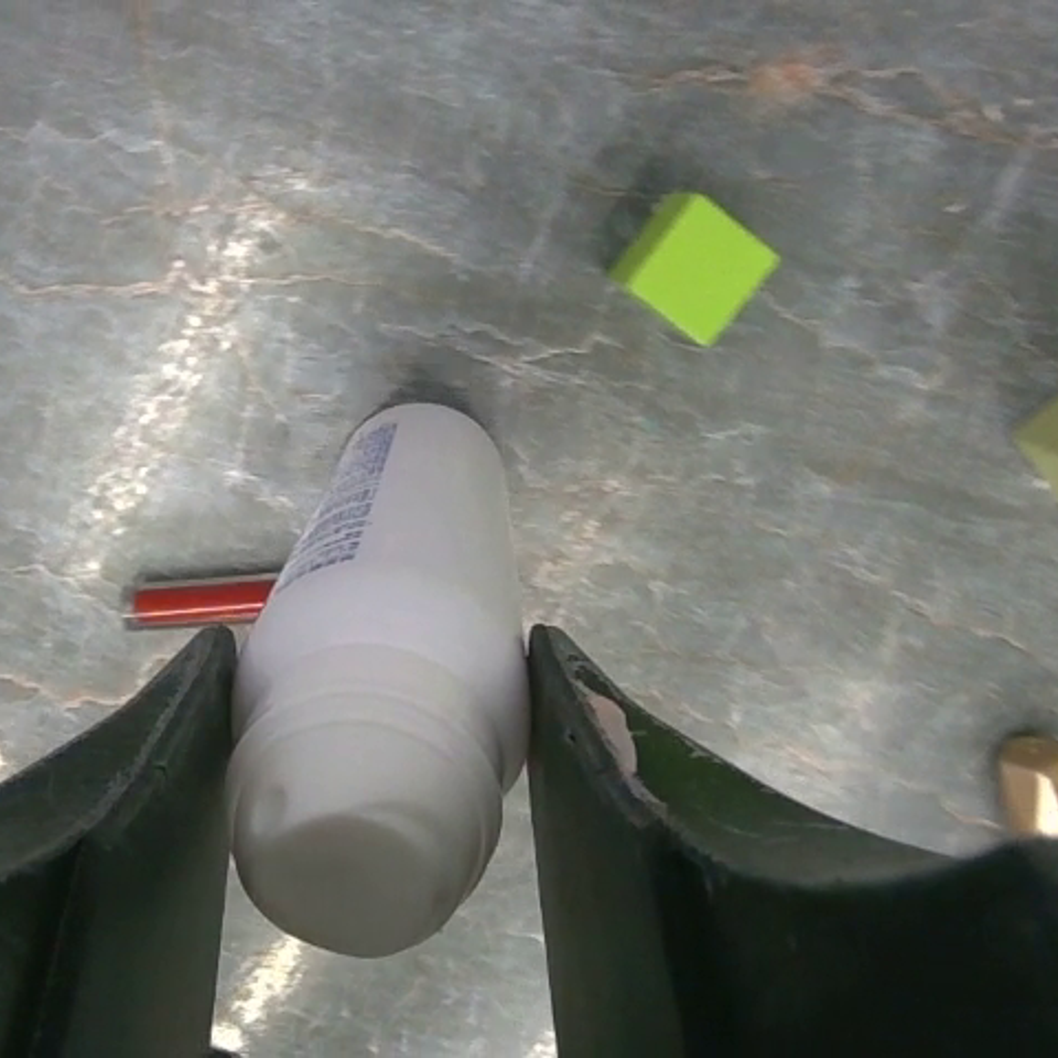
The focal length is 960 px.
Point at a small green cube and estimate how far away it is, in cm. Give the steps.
Position in the image: (695, 263)
Edges: (658, 310), (731, 219)
Span in pixels = sqrt((731 - 658)**2 + (310 - 219)**2) = 117 px
Real span ~ 2.5 cm
Depth = focal length * real span / span in pixels = 960 * 2.5 / 117 = 20.5 cm
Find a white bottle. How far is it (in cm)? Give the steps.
Position in the image: (384, 695)
Edges: (239, 666), (525, 691)
Span in pixels = sqrt((525 - 239)**2 + (691 - 666)**2) = 287 px
Real span ~ 3.8 cm
Depth = focal length * real span / span in pixels = 960 * 3.8 / 287 = 12.7 cm
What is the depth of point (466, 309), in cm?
24.0
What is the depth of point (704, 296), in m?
0.21
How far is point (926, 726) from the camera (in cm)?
27.7
